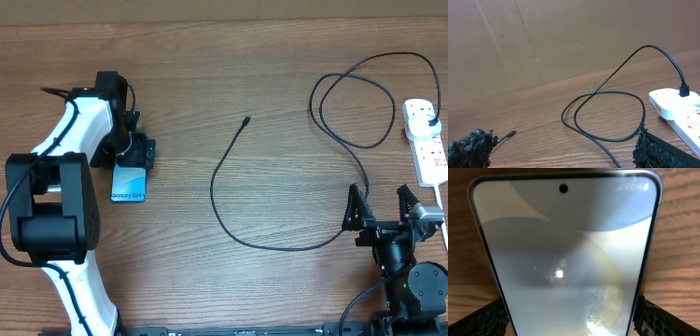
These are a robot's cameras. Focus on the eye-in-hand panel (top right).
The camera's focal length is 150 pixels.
How far ahead of the fingertips is the strip seen at [683, 109], measured along the gripper's pointing direction?
=> ~5.9 inches
In which lateral direction, left or right, does the strip seen at [683, 109] sit relative to the gripper?
=> right
